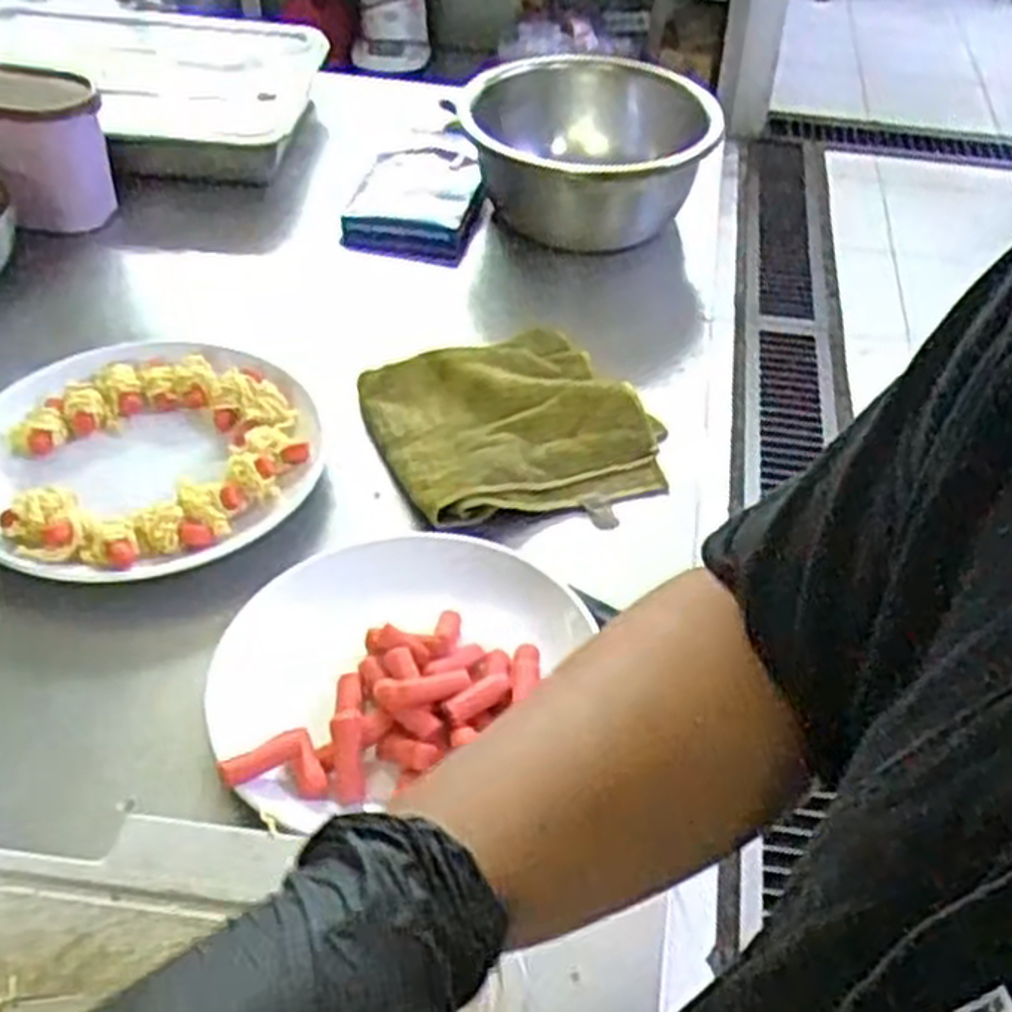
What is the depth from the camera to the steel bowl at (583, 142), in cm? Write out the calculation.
Edges: (443, 105), (721, 105)
True span across the line of sight ~ 28.5 cm
Apparent span = 721 - 443 = 278 px
Focal length ~ 1100 px
Distance from the camera = focal length * true span / apparent span = 1100 * 28.5 / 278 = 112.8 cm
